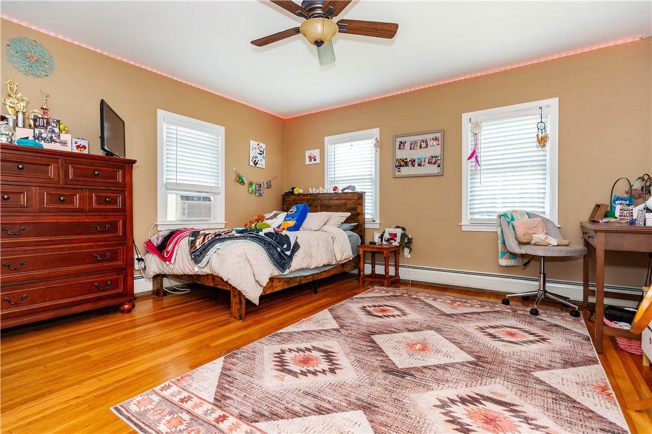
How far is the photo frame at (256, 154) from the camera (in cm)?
445.8
